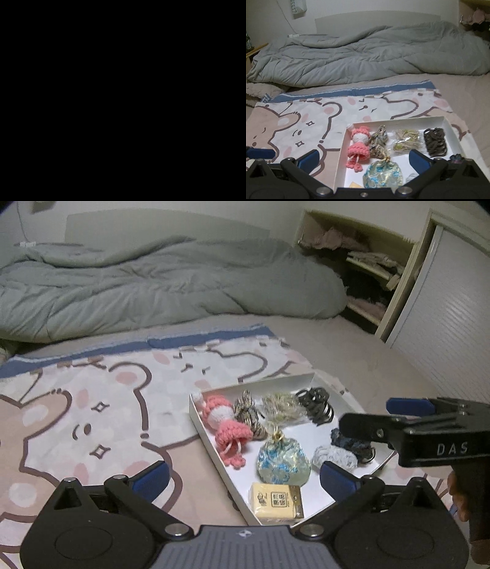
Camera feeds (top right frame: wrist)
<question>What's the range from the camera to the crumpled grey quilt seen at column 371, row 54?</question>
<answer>826 mm or so.</answer>
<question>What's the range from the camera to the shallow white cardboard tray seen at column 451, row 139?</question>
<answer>344 mm or so.</answer>
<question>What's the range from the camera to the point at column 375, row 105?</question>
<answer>562 mm or so.</answer>
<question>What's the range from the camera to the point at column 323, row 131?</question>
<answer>461 mm or so.</answer>
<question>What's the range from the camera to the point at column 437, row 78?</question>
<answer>732 mm or so.</answer>
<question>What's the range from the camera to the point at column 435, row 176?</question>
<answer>62 mm or so.</answer>
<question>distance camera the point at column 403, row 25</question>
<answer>I'd estimate 1000 mm.</answer>
